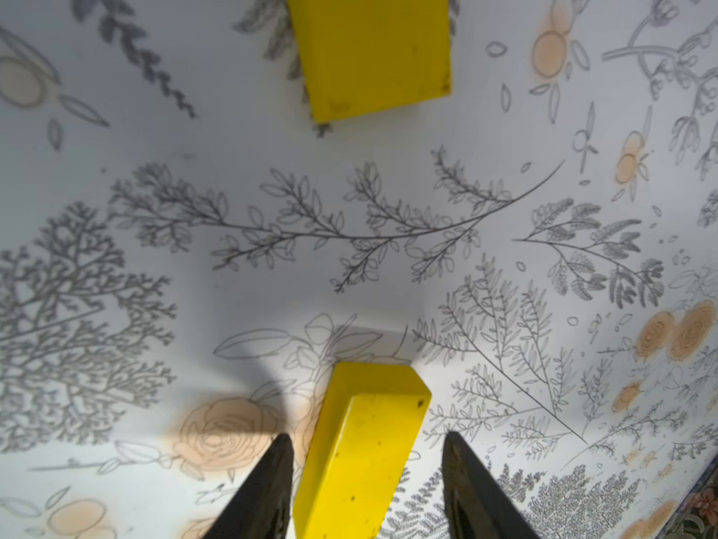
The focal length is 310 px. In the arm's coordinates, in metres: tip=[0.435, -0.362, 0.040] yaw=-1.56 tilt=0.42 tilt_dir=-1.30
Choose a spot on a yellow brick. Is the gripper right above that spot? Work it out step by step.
Yellow brick: pixel (362, 454)
Spot straight below the gripper: (363, 446)
Error right in the picture ≈ -0.002 m
Error up in the picture ≈ 0.001 m
Picture right, in the arm's axes = (cos(yaw), sin(yaw)) = (cos(-1.56), sin(-1.56)) = (0.011, -1.000)
Picture up, in the arm's axes = (-sin(yaw), cos(yaw)) = (1.000, 0.011)
Move = error right × picture right + error up × picture up = -0.002 × (0.011, -1.000) + 0.001 × (1.000, 0.011) = (0.001, 0.002) m
Target = tip + move = (0.435, -0.362) + (0.001, 0.002) = (0.436, -0.360) m
Distance to move = √(0.001² + 0.002²) = 0.002 m
Lined up (within 0.02 m)? 0.002 < 0.02, so yes
